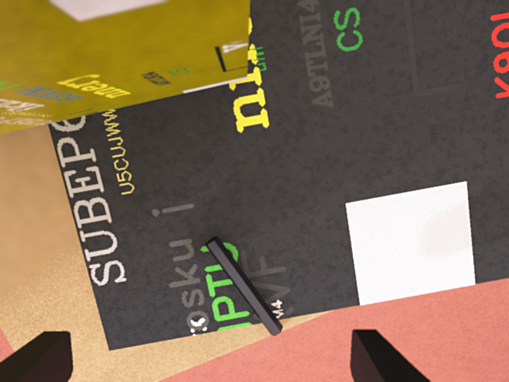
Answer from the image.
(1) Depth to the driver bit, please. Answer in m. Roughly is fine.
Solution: approximately 0.14 metres
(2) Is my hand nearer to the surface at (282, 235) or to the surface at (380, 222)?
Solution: the surface at (282, 235)
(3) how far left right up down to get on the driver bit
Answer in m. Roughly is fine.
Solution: 0.01 metres to the right, then 0.00 metres up
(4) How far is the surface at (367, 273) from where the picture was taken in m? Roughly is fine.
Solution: approximately 0.15 metres
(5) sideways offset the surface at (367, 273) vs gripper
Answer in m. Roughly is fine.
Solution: 0.06 metres to the right
